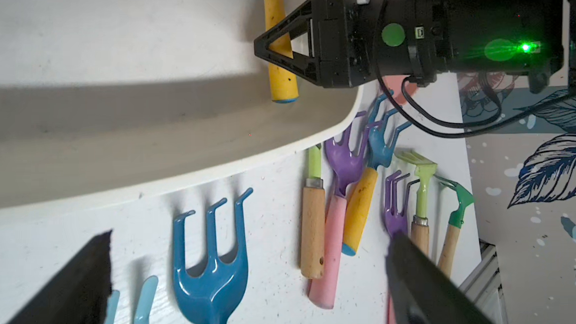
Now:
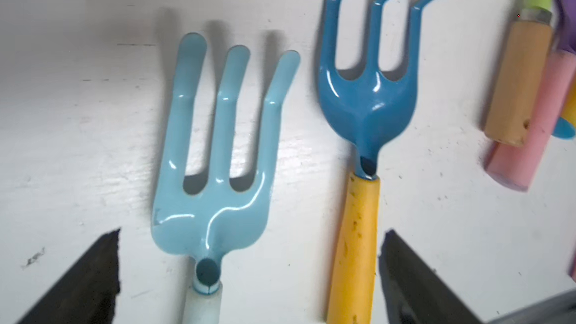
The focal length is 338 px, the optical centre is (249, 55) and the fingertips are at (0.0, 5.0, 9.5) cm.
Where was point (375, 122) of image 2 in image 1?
[221, 300]
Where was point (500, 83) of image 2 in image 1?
[302, 234]
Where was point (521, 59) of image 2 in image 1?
[311, 215]
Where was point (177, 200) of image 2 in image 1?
out of view
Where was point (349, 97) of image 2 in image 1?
[198, 289]
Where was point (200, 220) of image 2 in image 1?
out of view
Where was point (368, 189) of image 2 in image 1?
out of view
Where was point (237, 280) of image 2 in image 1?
out of view
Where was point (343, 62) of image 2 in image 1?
[192, 261]
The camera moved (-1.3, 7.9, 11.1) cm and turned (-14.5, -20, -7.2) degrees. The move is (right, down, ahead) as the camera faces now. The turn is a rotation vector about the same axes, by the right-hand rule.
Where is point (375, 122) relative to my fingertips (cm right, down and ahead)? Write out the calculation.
Match in image 1: (221, 300)
Lens distortion: small, but non-square pixels can throw off triangulation
Depth ≈ 20.0 cm
Right of the camera ≈ 7.5 cm
Down from the camera ≈ 3.7 cm
Offset = (right, down, depth) − fingertips = (7.5, 3.7, 20.0) − (0.0, 5.0, 9.5) = (7.5, -1.3, 10.5) cm
Is that point where the fingertips would close? no
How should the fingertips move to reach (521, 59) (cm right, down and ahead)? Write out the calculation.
Match in image 1: (311, 215)
Lens distortion: small
Corrected for the turn = (311, 215) rotated by (14.5, 20, 7.2) degrees = (418, 146)
Parallax in x = 418 − 521 = -103 px
Pixels from centre = 418 − 249 = 169 px
Depth = (focal length × move right − pixels from centre × move ahead) ÷ parallax = (338 × (-1.3) − 169 × 11.1) ÷ (-103) = (-439.4 − 1875.9) ÷ (-103) = -2315.3 ÷ (-103) = 22.5 cm
Right of the camera = (x − centre x) × depth ÷ focal length = (521 − 249) × 22.5 ÷ 338 = 18.1 cm
Down from the camera = (y − centre y) × depth ÷ focal length = (59 − 55) × 22.5 ÷ 338 = 0.3 cm
Offset = (right, down, depth) − fingertips = (18.1, 0.3, 22.5) − (0.0, 5.0, 9.5) = (18.1, -4.7, 13.0) cm
Is that point where the fingertips would close? no
